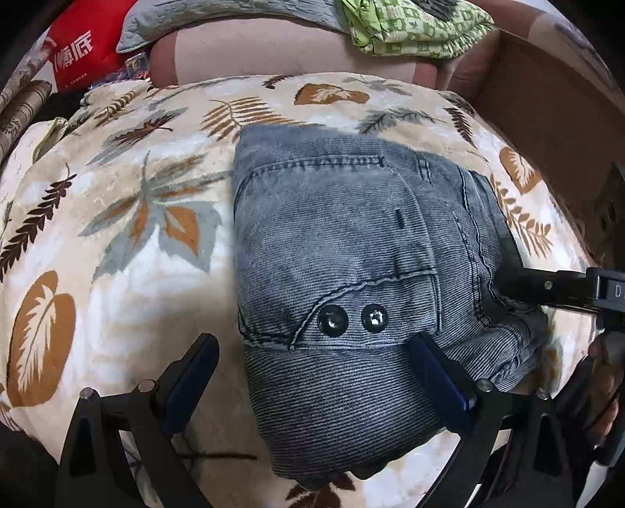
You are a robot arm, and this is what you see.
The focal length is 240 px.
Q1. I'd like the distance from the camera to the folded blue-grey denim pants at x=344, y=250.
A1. 117 millimeters

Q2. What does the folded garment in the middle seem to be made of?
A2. It seems to be made of denim.

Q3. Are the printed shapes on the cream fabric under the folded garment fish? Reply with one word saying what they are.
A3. Leaves

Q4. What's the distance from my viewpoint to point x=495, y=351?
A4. 91 millimeters

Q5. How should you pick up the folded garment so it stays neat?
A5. Grip all layers and lift gently.

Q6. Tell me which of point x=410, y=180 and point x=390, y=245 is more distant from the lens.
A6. point x=410, y=180

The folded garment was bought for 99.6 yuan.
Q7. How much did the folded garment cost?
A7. It cost 99.6 yuan.

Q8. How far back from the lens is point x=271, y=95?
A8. 305 millimeters

